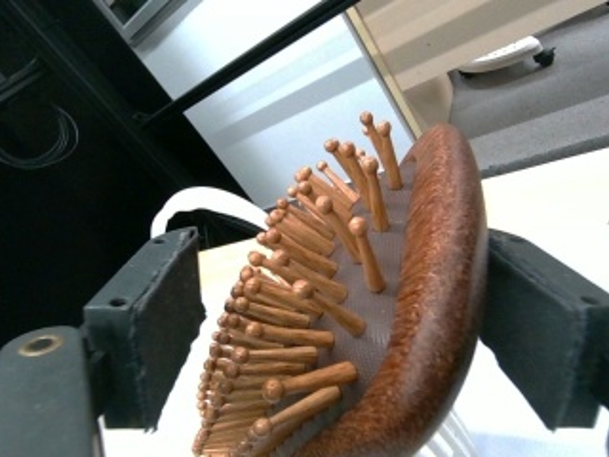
### i need the depth for pixel (155, 256)
Answer in m.
0.09

### Give the depth of pixel (191, 377) relative to the camera. Answer in m.
0.35

### How far does pixel (145, 317) sit from pixel (412, 90)? Answer in m.
1.46

### What's the distance from my viewpoint to pixel (474, 120)? Answer in m.
1.56

### From where this photo was taken, how far away is pixel (145, 317)? Answer in m.
0.07

